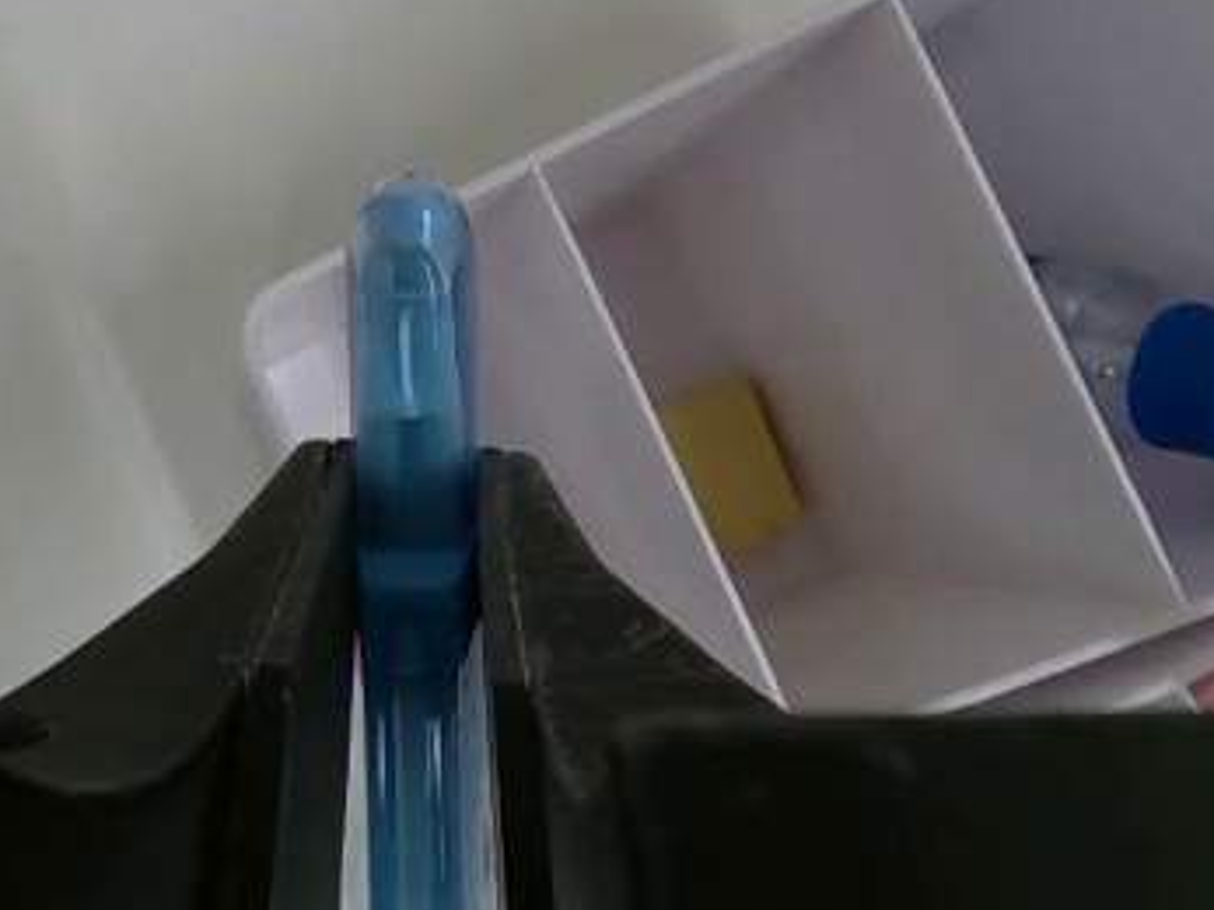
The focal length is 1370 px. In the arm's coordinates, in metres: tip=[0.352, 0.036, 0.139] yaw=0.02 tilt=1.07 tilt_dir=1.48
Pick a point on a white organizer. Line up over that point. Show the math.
White organizer: pixel (1142, 82)
Spot straight below the gripper: (424, 462)
Error right in the image ≈ 0.113 m
Error up in the image ≈ 0.059 m
Image right, in the arm's axes = (cos(yaw), sin(yaw)) = (cos(0.02), sin(0.02)) = (1.000, 0.020)
Image up, in the arm's axes = (-sin(yaw), cos(yaw)) = (-0.020, 1.000)
Move = error right * image right + error up * image up = 0.113 * (1.000, 0.020) + 0.059 * (-0.020, 1.000) = (0.112, 0.061) m
New position = tip + move = (0.352, 0.036) + (0.112, 0.061) = (0.464, 0.097) m
Distance to move = sqrt(0.112^2 + 0.061^2) = 0.128 m
Already lined up (within 0.02 m)? 0.128 >= 0.02, so no
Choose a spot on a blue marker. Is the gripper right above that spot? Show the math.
Blue marker: pixel (411, 239)
Spot straight below the gripper: (424, 462)
Error right in the image ≈ -0.004 m
Error up in the image ≈ 0.022 m
Image right, in the arm's axes = (cos(yaw), sin(yaw)) = (cos(0.02), sin(0.02)) = (1.000, 0.020)
Image up, in the arm's axes = (-sin(yaw), cos(yaw)) = (-0.020, 1.000)
Move = error right * image right + error up * image up = -0.004 * (1.000, 0.020) + 0.022 * (-0.020, 1.000) = (-0.004, 0.022) m
New position = tip + move = (0.352, 0.036) + (-0.004, 0.022) = (0.348, 0.058) m
Distance to move = sqrt((-0.004)^2 + 0.022^2) = 0.022 m
Lined up (within 0.02 m)? 0.022 >= 0.02, so no
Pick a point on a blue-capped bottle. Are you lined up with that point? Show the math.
Blue-capped bottle: pixel (1194, 379)
Spot straight below the gripper: (424, 462)
Error right in the image ≈ 0.117 m
Error up in the image ≈ 0.014 m
Image right, in the arm's axes = (cos(yaw), sin(yaw)) = (cos(0.02), sin(0.02)) = (1.000, 0.020)
Image up, in the arm's axes = (-sin(yaw), cos(yaw)) = (-0.020, 1.000)
Move = error right * image right + error up * image up = 0.117 * (1.000, 0.020) + 0.014 * (-0.020, 1.000) = (0.117, 0.016) m
New position = tip + move = (0.352, 0.036) + (0.117, 0.016) = (0.469, 0.052) m
Distance to move = sqrt(0.117^2 + 0.016^2) = 0.118 m
Lined up (within 0.02 m)? 0.118 >= 0.02, so no
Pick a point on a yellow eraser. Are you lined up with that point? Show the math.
Yellow eraser: pixel (722, 435)
Spot straight below the gripper: (424, 462)
Error right in the image ≈ 0.078 m
Error up in the image ≈ 0.013 m
Image right, in the arm's axes = (cos(yaw), sin(yaw)) = (cos(0.02), sin(0.02)) = (1.000, 0.020)
Image up, in the arm's axes = (-sin(yaw), cos(yaw)) = (-0.020, 1.000)
Move = error right * image right + error up * image up = 0.078 * (1.000, 0.020) + 0.013 * (-0.020, 1.000) = (0.078, 0.015) m
New position = tip + move = (0.352, 0.036) + (0.078, 0.015) = (0.430, 0.051) m
Distance to move = sqrt(0.078^2 + 0.015^2) = 0.079 m
Lined up (within 0.02 m)? 0.079 >= 0.02, so no
